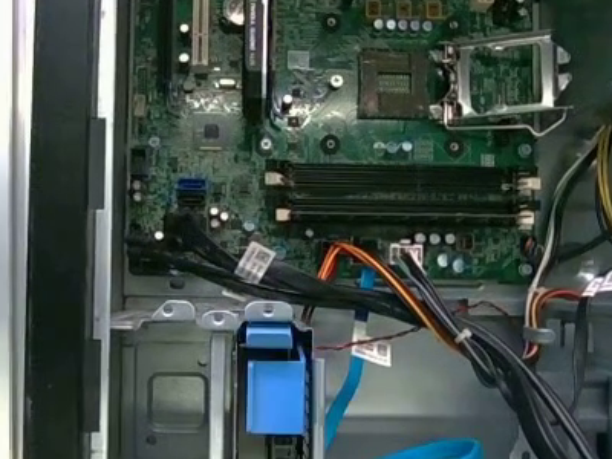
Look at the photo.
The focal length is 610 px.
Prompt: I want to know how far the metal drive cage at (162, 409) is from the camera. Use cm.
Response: about 36.0 cm

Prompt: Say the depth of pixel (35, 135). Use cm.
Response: about 19.8 cm

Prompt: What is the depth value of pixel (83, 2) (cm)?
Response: about 20.4 cm

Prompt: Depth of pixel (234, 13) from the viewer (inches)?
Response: about 14.3 in

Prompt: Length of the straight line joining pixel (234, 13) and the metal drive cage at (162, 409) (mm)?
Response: about 242 mm

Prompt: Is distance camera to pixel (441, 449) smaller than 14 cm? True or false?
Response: false

